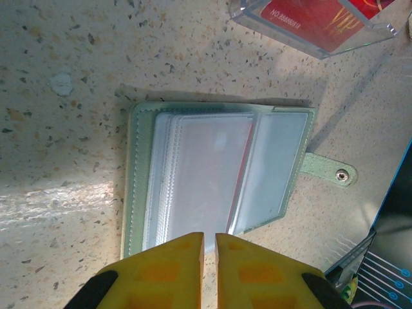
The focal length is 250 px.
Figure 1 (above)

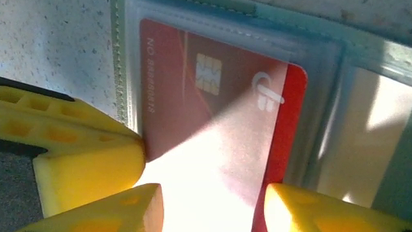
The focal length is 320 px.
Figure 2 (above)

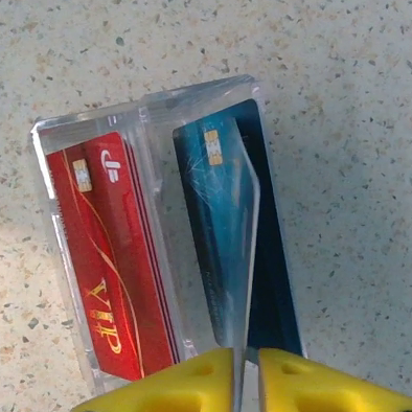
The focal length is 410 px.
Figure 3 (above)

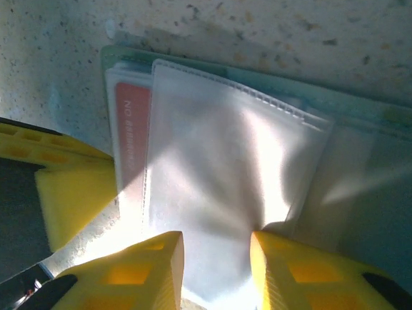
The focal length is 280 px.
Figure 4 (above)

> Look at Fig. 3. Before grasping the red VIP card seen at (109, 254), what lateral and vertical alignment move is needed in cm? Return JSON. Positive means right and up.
{"right_cm": -4.2, "up_cm": 0.6}
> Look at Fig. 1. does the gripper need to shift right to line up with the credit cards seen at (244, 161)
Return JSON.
{"result": true}
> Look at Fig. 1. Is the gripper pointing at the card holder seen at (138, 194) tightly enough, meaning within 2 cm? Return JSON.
{"result": false}
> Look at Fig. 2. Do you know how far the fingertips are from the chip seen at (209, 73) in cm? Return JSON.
{"result_cm": 3.7}
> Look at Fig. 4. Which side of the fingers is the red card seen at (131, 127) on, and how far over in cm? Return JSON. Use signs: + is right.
{"right_cm": -3.4}
